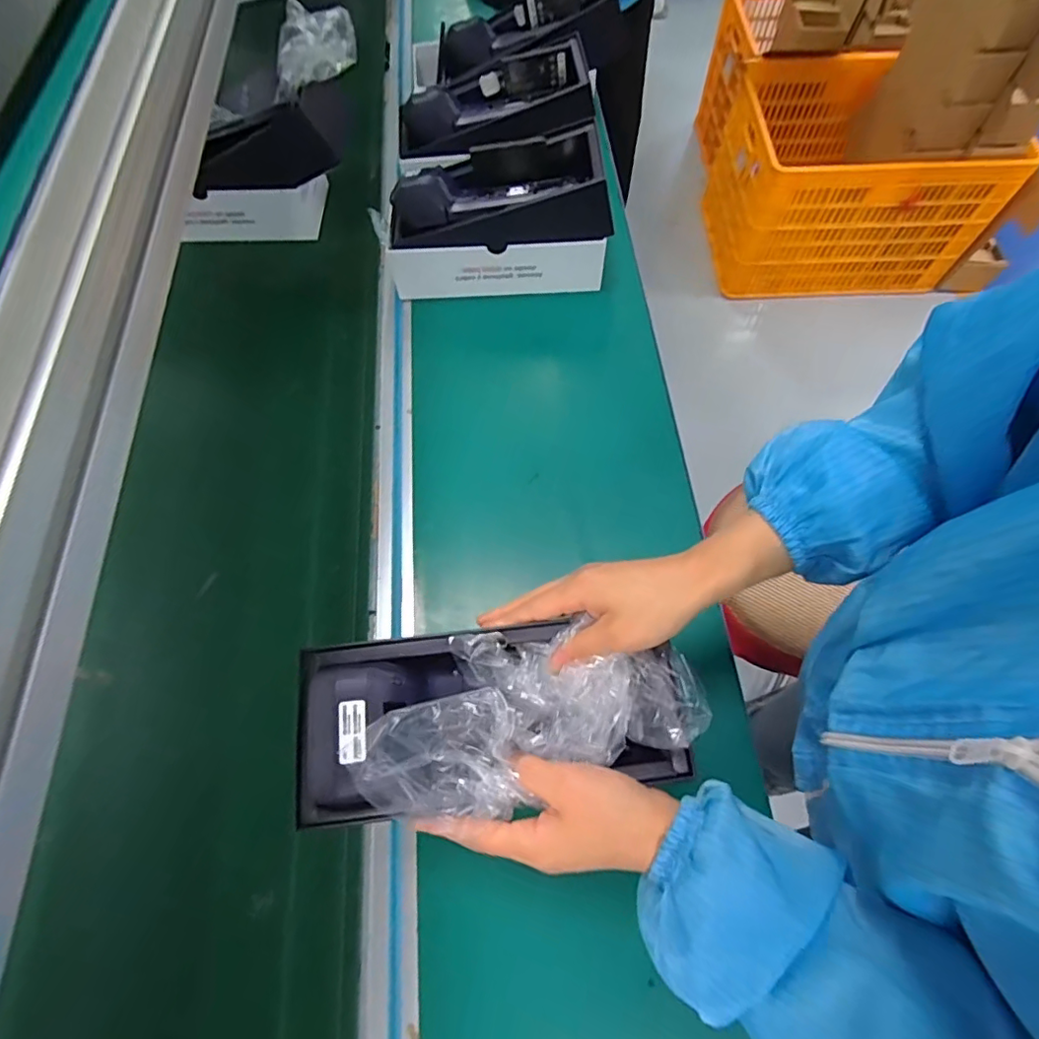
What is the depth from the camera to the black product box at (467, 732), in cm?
36.2
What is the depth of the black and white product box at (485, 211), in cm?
66.8
